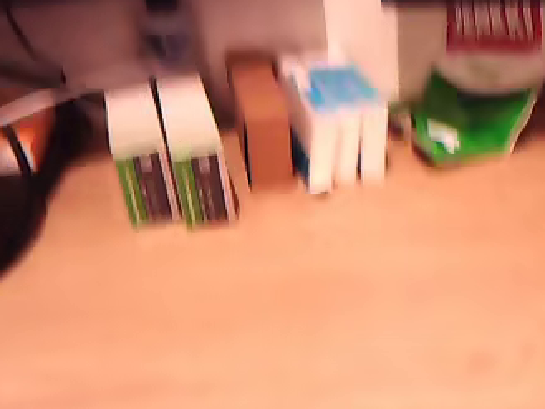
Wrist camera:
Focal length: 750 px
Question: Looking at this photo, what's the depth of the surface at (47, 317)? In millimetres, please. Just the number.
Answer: 401

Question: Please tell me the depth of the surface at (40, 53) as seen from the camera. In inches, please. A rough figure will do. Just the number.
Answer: 23

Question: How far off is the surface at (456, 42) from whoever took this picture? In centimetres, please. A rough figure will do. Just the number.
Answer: 55

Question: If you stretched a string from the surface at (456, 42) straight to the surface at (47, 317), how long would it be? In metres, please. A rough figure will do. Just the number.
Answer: 0.34

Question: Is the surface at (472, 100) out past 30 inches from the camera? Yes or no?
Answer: No.

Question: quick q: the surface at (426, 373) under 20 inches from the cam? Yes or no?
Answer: Yes.

